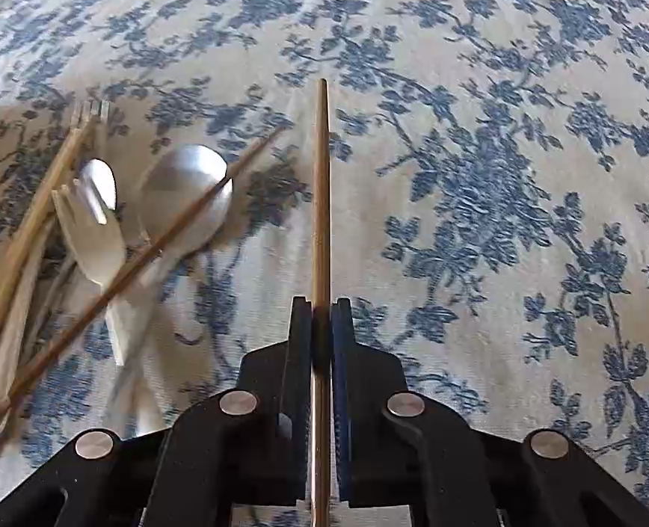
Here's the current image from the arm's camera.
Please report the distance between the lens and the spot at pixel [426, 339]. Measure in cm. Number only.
16.2
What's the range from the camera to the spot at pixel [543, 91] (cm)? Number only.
22.4
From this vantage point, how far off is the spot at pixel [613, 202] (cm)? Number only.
18.6
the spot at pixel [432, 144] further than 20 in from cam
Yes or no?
no
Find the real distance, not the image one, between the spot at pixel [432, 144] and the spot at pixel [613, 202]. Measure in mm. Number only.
94
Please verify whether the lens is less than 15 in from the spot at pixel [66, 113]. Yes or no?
yes
